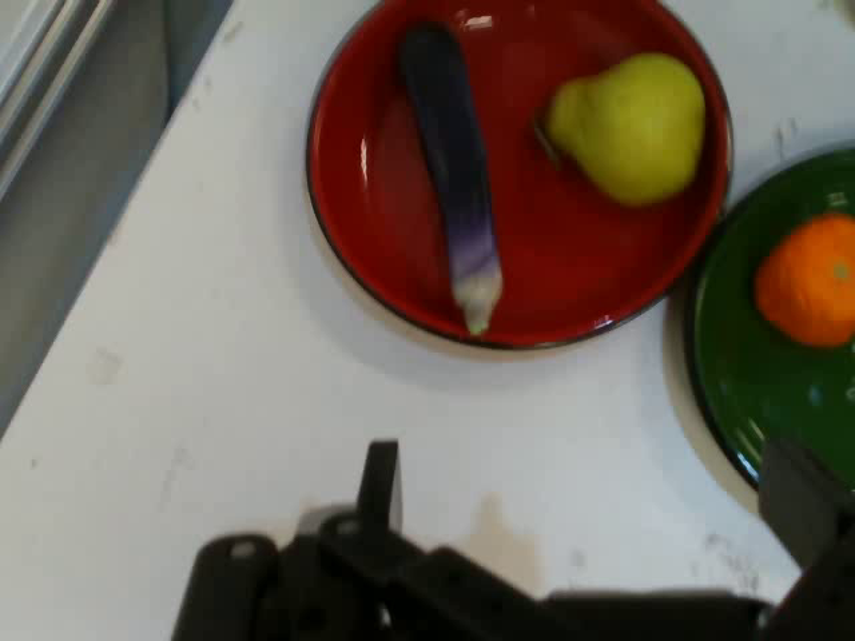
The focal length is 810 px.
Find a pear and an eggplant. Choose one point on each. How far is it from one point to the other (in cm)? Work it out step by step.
Pear: pixel (632, 126), depth ≈ 43.0 cm
Eggplant: pixel (452, 160), depth ≈ 46.8 cm
Gap across the image ≈ 9.5 cm
Depth gap = 46.8 − 43.0 = 3.8 cm
Straight-line distance = √(gap across the image² + depth gap²) = √(9.5² + 3.8²) = 10.2 cm
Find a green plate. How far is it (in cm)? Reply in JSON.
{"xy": [747, 386], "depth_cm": 45.4}
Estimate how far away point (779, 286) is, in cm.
43.7
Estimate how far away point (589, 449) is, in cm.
46.0
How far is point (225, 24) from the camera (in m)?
0.546
